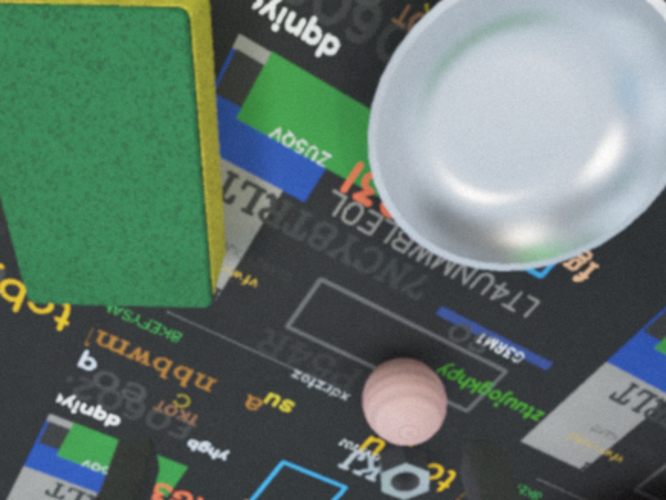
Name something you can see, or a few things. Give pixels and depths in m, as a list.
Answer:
- bowl (532, 115): 0.226 m
- nut (404, 462): 0.315 m
- sponge (101, 141): 0.193 m
- ball (404, 401): 0.262 m

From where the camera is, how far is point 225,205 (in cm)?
25.0

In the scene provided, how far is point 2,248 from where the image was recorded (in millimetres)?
260

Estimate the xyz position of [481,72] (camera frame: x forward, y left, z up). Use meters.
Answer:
(0.217, -0.056, 0.067)

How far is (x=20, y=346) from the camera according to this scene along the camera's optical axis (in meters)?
0.289

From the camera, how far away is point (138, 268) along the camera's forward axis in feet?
0.717

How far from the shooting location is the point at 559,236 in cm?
24.0

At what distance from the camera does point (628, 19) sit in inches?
7.80

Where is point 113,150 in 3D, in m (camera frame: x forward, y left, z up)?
(0.194, 0.075, 0.034)

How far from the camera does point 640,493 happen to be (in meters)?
0.347

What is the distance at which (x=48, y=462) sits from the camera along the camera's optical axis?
333 mm
